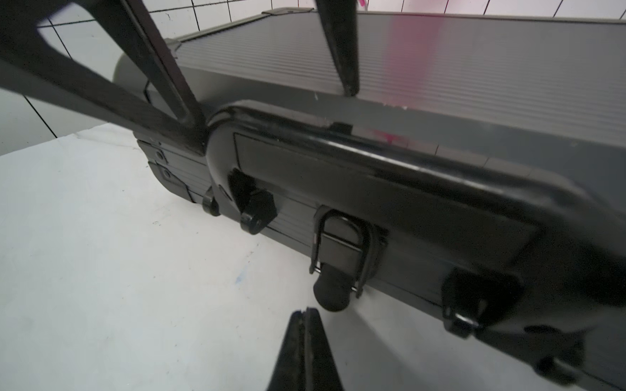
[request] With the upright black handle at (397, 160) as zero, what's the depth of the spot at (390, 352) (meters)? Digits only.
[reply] 0.054
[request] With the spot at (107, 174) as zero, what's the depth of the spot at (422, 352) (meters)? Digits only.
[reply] -0.096
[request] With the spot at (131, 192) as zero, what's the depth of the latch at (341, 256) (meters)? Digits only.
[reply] -0.097
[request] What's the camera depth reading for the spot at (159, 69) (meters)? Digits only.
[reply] 0.092
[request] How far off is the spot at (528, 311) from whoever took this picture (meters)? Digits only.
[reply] 0.068
